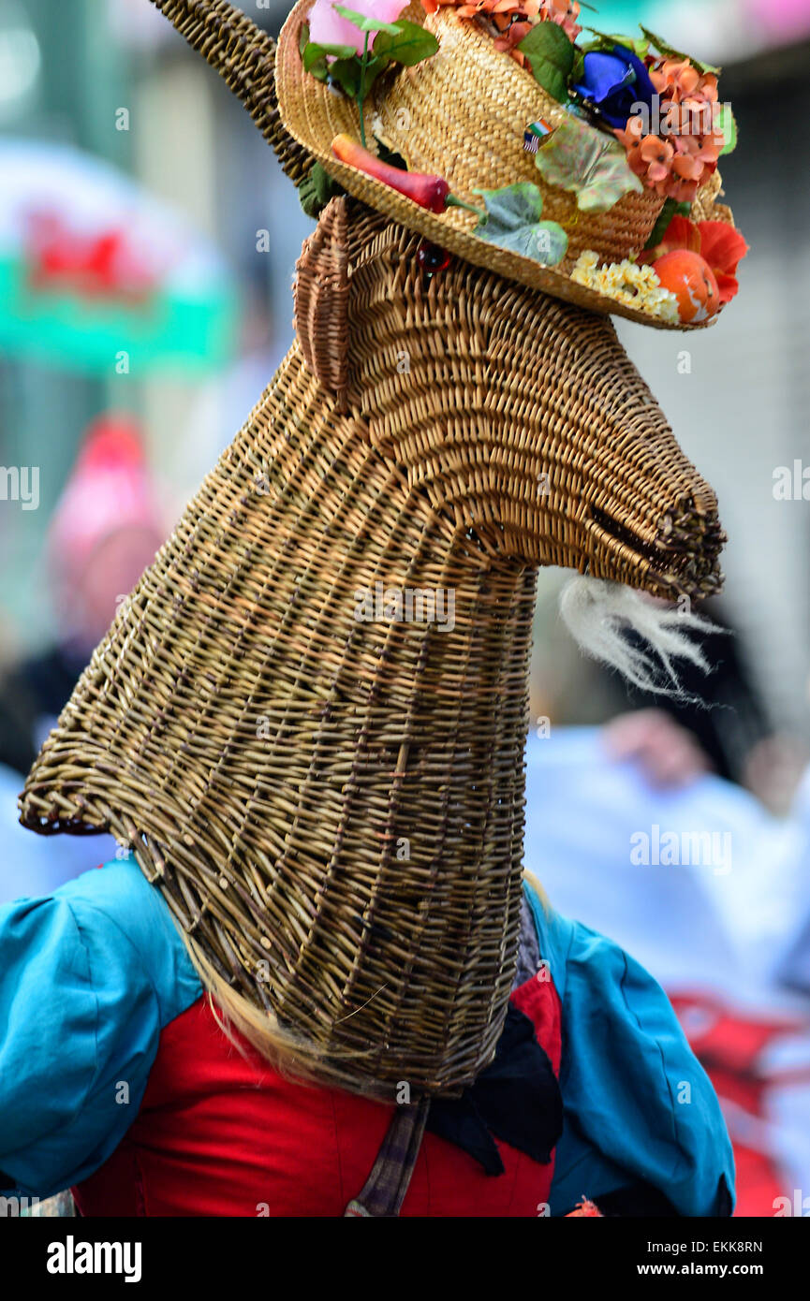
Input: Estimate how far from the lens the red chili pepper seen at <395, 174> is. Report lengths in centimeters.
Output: 146.5 cm
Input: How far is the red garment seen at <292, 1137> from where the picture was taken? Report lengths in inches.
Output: 60.2 in
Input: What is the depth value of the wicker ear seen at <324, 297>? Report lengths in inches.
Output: 59.5 in
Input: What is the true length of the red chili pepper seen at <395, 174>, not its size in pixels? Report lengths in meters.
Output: 0.095 m
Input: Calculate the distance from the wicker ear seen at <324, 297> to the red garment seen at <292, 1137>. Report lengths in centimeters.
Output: 64.7 cm
